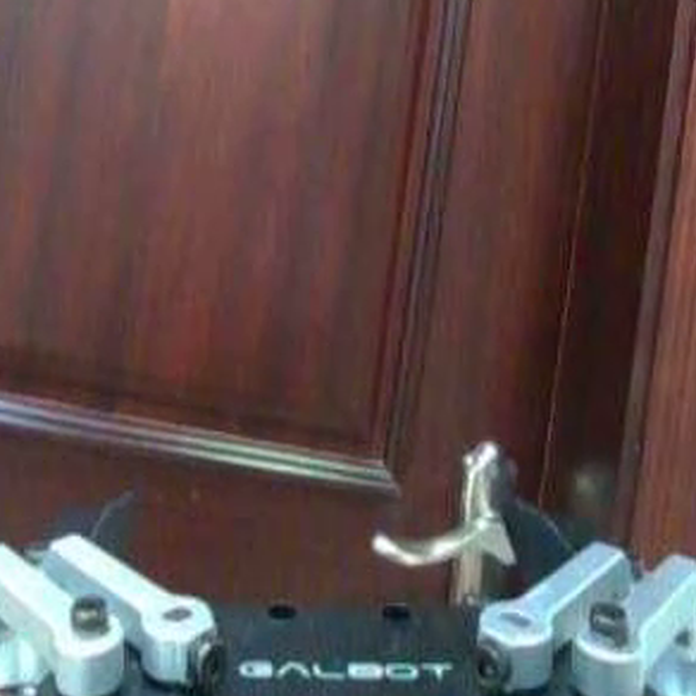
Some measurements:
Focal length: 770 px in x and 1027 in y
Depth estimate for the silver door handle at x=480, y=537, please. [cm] Maybe 57.6 centimetres.
